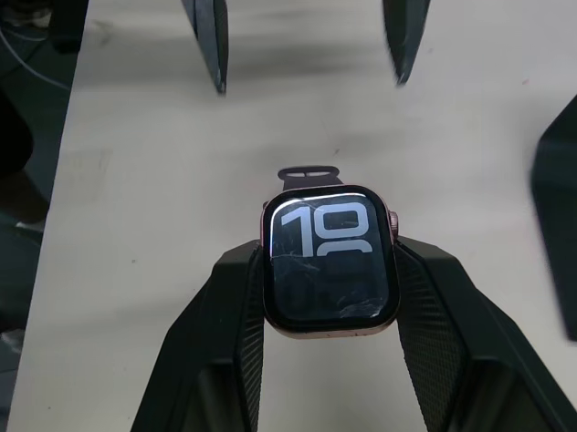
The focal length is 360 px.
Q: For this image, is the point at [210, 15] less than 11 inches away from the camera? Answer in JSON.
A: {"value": true}
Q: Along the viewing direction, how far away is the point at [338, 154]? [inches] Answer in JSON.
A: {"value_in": 8.2}
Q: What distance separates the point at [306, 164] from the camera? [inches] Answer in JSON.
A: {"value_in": 8.0}
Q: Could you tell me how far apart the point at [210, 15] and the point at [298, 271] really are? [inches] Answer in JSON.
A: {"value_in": 3.7}
